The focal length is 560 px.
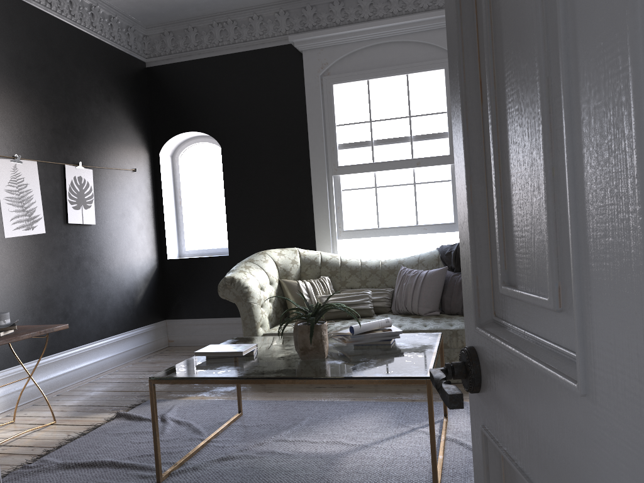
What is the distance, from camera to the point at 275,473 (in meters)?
2.93

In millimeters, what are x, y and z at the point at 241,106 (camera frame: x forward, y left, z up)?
(6590, 955, 1726)

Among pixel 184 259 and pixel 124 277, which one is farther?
pixel 184 259

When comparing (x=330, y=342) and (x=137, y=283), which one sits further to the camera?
(x=137, y=283)

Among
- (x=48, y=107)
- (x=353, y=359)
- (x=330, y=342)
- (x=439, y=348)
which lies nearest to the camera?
(x=353, y=359)

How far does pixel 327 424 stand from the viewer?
365 cm

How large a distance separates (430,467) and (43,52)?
4924 millimetres

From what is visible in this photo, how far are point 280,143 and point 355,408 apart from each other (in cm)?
356

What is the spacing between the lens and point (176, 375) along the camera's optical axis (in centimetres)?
289

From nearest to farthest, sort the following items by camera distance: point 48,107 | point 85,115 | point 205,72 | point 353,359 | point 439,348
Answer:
point 353,359
point 439,348
point 48,107
point 85,115
point 205,72

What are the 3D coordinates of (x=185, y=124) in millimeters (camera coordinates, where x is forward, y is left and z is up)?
(6784, 1657, 1563)

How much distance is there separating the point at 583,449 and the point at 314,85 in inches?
237

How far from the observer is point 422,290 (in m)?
5.06

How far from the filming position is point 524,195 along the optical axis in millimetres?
726

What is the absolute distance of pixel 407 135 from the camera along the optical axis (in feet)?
19.8

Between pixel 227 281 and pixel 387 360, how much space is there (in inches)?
92.8

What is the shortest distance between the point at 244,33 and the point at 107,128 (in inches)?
75.5

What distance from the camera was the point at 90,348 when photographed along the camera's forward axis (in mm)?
5568

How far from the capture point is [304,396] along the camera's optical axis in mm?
4340

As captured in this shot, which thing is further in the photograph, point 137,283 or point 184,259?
point 184,259

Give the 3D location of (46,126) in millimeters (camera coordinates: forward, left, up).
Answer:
(5186, 2559, 1177)

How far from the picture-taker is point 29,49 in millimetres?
5033

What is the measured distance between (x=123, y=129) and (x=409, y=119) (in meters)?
3.22
